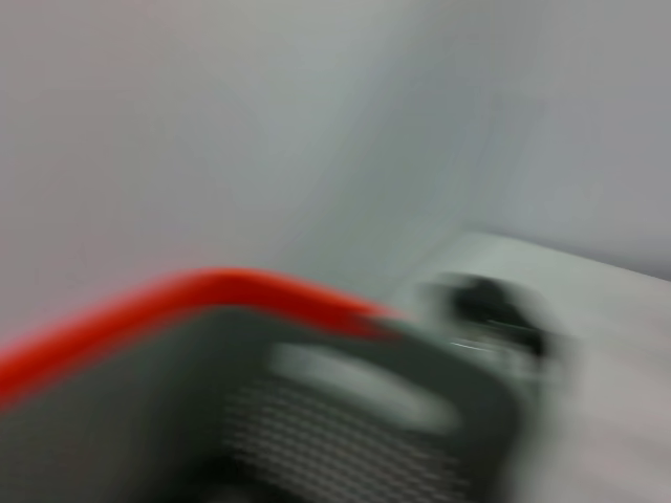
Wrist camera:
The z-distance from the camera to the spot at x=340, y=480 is 44.0 cm.
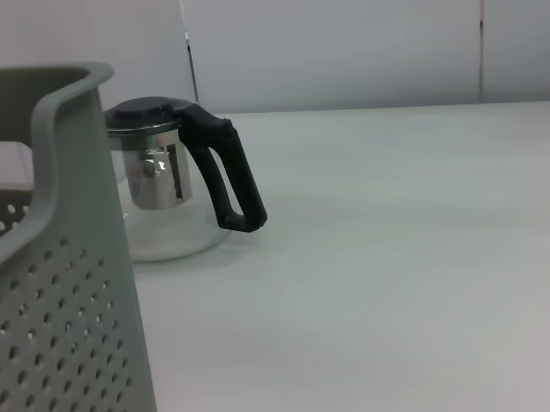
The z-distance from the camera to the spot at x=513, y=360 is 37.0 cm.
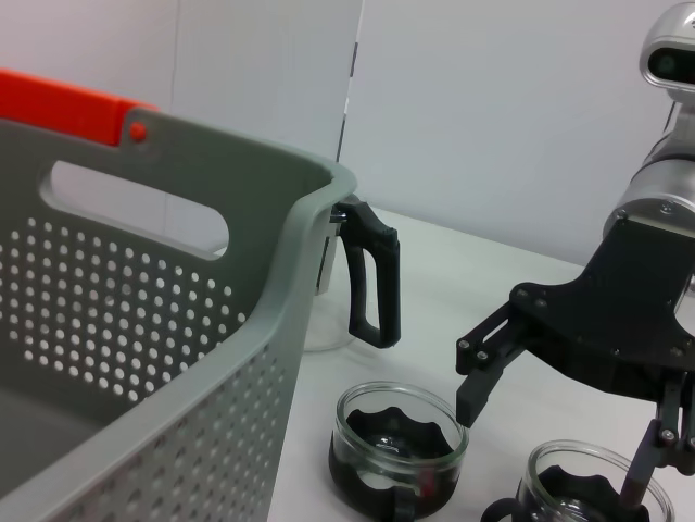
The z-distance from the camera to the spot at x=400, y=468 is 33.8 cm.
